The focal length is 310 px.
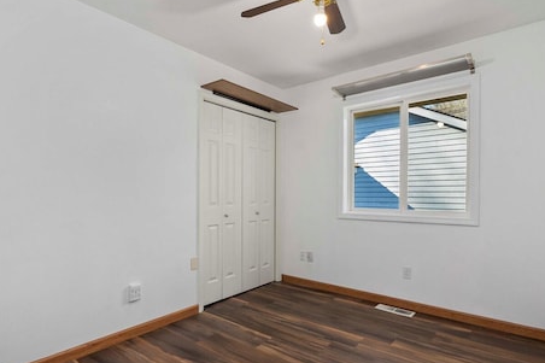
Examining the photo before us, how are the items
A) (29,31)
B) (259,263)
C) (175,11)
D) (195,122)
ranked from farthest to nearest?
1. (259,263)
2. (195,122)
3. (175,11)
4. (29,31)

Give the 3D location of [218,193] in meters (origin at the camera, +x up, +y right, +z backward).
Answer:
(-0.13, -0.57, -3.24)

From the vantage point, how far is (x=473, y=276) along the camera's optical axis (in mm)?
2768

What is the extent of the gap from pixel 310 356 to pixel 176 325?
1.22 meters

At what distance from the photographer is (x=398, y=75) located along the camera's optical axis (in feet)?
10.0

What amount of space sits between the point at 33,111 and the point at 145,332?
1.84 meters

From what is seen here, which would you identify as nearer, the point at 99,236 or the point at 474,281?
the point at 99,236

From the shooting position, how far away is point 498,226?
8.79 feet

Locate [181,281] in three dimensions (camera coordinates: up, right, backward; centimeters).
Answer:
(-93, -85, -282)

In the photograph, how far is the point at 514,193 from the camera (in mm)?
2620

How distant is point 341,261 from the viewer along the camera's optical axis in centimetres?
353

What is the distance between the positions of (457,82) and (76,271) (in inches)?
139

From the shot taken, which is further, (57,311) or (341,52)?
(341,52)

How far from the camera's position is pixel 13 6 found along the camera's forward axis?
1.91 m

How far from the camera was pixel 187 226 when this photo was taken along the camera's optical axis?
2904 mm

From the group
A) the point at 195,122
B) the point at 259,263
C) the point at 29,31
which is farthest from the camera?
the point at 259,263

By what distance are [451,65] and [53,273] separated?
3.53m

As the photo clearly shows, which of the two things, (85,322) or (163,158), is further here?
(163,158)

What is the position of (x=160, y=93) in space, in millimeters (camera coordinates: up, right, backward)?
(760, -977, -2700)

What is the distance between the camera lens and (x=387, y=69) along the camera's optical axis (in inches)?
131

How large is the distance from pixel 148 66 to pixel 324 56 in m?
1.67

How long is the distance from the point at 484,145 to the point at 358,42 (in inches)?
55.7

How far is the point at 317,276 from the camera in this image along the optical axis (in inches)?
146
